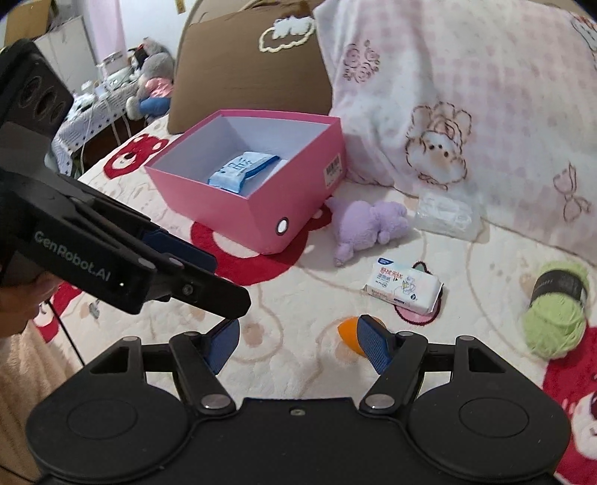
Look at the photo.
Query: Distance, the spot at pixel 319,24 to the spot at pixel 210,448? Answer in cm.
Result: Somewhere around 55.1 cm.
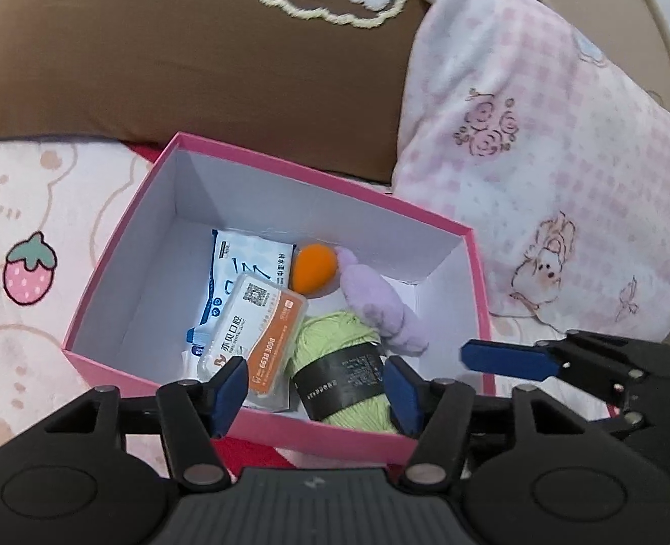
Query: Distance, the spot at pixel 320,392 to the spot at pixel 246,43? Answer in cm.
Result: Somewhere around 34.7 cm.
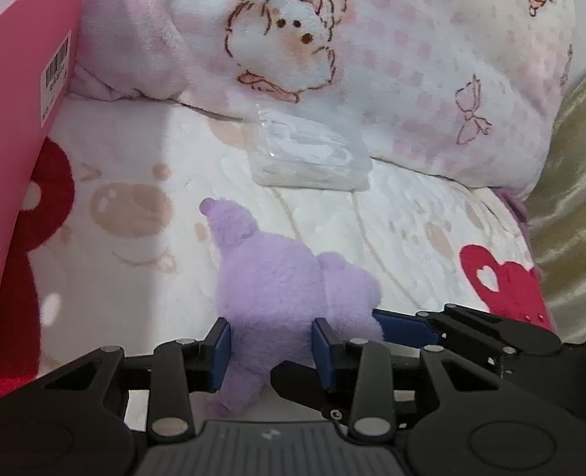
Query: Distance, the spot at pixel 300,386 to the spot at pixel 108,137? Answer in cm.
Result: Somewhere around 19.4 cm.
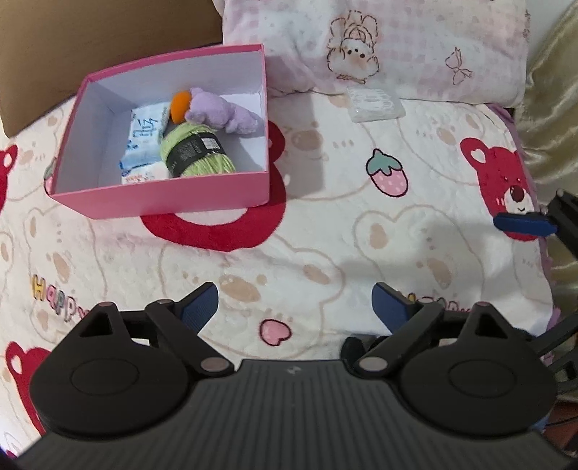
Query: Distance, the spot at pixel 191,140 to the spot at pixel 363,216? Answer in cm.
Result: Somewhere around 25.2 cm.
